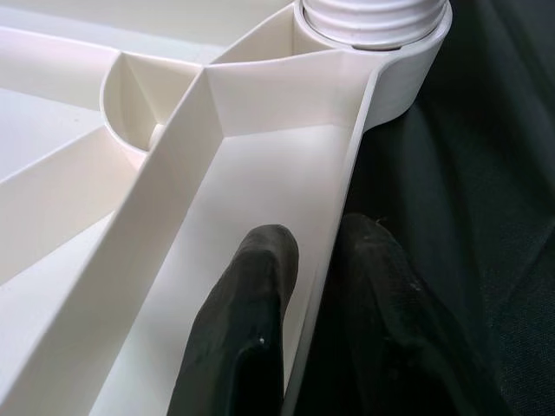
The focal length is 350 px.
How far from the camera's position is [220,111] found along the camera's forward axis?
16.7cm

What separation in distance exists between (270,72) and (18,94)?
155 millimetres

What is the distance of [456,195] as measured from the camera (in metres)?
0.148

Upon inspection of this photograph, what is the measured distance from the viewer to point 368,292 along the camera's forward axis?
0.068 metres

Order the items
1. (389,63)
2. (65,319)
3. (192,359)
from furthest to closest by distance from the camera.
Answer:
(389,63), (65,319), (192,359)

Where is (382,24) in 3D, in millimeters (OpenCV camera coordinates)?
(37, -66, 127)

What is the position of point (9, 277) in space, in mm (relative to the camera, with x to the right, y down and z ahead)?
(-108, 28, 140)

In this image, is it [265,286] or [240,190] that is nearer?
[265,286]

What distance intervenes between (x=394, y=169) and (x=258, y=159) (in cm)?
6.2

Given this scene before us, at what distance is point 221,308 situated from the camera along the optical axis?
0.065 metres

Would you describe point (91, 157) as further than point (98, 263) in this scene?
Yes

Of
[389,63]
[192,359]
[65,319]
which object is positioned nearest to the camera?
[192,359]

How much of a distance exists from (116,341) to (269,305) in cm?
8.1

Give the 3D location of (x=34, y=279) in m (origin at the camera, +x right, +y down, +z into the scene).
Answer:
(-0.098, 0.029, 0.140)

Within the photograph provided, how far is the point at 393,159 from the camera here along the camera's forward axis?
0.160 m

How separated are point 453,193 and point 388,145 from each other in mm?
36

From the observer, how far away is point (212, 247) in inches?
5.40

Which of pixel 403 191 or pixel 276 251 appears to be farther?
pixel 403 191

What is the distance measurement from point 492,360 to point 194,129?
13.9 centimetres

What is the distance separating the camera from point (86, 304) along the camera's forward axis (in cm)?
9.9

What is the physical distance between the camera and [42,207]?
136mm

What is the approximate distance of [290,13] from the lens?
160mm

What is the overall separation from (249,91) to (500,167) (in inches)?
4.59
